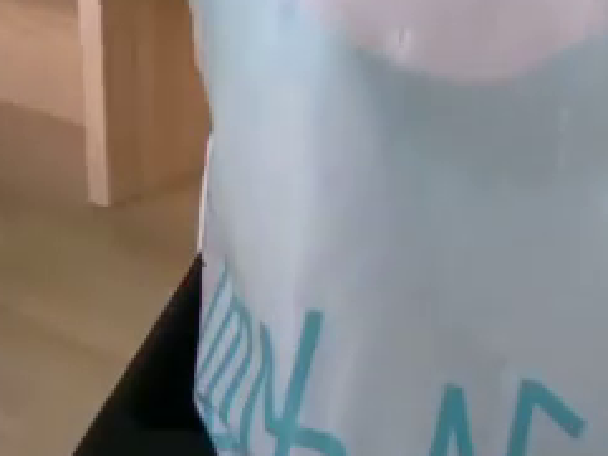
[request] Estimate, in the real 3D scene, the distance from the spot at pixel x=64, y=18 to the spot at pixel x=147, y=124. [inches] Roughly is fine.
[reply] 7 inches
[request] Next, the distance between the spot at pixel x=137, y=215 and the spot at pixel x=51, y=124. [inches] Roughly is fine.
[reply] 7 inches
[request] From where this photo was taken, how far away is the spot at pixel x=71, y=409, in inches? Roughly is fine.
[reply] 17 inches
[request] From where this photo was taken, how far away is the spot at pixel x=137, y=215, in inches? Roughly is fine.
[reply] 23 inches
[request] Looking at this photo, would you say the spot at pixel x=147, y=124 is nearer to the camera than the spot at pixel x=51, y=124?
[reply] Yep
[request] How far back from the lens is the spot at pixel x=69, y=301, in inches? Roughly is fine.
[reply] 20 inches
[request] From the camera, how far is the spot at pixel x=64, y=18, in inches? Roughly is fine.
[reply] 27 inches
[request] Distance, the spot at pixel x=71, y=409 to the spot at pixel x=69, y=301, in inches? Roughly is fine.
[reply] 4 inches
